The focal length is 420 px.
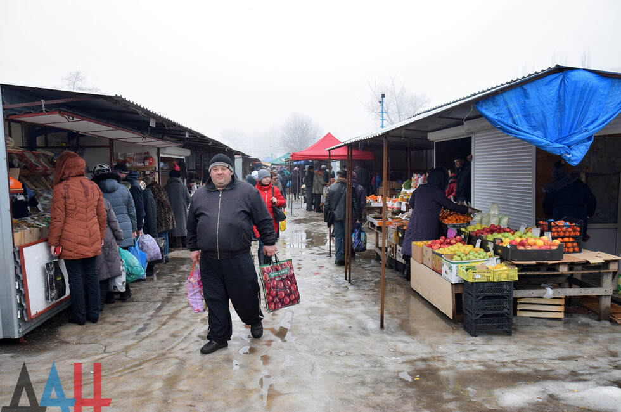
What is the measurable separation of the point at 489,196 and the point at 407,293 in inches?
124

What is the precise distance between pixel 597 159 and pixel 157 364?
7.44 m

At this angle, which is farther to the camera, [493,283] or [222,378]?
[493,283]

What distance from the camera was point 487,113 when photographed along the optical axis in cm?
470

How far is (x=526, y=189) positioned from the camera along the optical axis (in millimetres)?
7254

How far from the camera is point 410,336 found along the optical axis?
4.82 meters

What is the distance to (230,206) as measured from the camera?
14.0ft

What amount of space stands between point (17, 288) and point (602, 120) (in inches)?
263

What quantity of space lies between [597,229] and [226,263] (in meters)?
6.61

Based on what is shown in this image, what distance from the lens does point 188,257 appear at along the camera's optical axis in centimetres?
930

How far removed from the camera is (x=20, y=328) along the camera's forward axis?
4590mm

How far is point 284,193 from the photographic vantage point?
22156 mm

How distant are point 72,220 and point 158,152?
5687 mm

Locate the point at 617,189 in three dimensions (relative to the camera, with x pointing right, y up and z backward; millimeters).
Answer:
(5334, 292, -7281)

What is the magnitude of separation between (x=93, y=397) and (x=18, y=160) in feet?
13.1

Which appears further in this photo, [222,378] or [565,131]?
[565,131]

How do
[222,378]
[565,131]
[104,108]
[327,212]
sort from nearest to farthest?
[222,378] < [565,131] < [104,108] < [327,212]

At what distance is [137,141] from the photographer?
8406 millimetres

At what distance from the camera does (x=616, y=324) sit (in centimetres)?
506

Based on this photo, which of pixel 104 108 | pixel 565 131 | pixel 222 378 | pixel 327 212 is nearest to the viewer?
pixel 222 378

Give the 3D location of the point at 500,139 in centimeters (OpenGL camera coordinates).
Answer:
(357, 125, -786)

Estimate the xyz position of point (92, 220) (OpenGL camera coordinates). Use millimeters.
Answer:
(-2688, -176, -5176)

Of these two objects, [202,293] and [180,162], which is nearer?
[202,293]
